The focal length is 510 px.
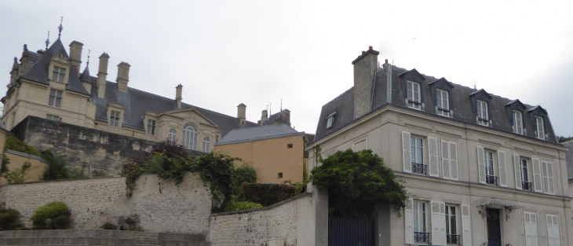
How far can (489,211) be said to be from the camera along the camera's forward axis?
54.7 feet

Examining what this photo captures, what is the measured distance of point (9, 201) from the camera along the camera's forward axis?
17.9 meters

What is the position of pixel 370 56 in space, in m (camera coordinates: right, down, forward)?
(2.87, -2.24, 17.31)

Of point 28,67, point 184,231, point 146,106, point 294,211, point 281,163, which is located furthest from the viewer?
point 146,106

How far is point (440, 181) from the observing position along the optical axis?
51.4 feet

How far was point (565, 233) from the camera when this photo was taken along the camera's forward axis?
1797 centimetres

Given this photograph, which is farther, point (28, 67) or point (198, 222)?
point (28, 67)

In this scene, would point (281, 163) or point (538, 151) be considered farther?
point (281, 163)

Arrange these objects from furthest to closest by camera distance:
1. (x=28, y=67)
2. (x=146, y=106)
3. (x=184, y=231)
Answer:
1. (x=146, y=106)
2. (x=28, y=67)
3. (x=184, y=231)

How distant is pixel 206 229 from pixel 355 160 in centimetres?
522

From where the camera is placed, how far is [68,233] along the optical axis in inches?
580

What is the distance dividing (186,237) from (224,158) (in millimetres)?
2974

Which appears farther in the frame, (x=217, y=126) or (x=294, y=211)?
(x=217, y=126)

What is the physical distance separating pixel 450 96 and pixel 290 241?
7684mm

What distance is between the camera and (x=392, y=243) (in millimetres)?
14367

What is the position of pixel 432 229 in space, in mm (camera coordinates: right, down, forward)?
(4339, 3141, 15070)

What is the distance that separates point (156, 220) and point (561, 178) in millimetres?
14548

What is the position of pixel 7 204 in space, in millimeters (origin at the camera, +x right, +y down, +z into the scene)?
(-9836, 2877, 17922)

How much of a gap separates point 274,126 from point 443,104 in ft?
36.1

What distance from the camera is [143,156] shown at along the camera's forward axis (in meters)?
25.9

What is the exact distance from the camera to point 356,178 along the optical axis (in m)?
13.7

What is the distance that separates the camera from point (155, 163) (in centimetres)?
1670

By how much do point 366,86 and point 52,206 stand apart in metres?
11.2
